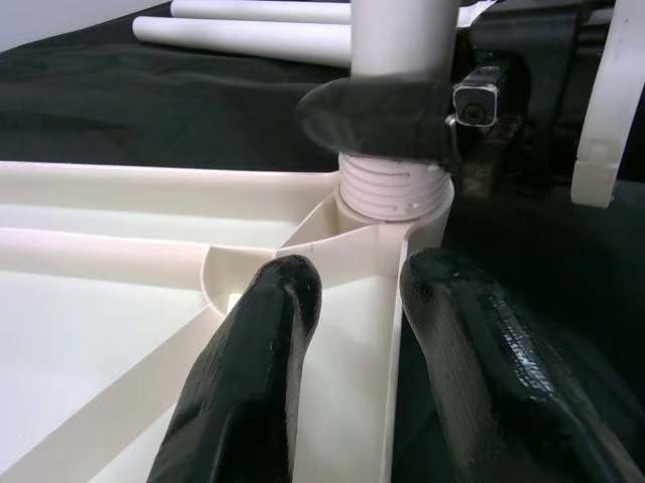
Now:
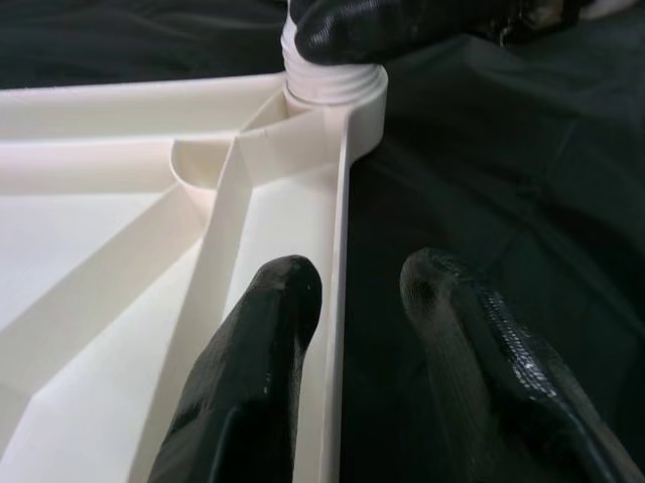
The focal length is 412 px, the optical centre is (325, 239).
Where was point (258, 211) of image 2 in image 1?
hidden
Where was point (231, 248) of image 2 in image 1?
hidden
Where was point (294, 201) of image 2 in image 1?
hidden
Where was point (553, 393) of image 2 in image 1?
on the gripper
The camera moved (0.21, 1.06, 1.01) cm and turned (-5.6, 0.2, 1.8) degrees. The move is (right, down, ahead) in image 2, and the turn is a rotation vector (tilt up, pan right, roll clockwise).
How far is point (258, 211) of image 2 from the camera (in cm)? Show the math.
In image 1: hidden, so can't triangulate
Depth by eye ≈ 20.0 cm
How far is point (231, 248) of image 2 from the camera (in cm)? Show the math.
In image 1: hidden, so can't triangulate
Depth by eye ≈ 17.9 cm
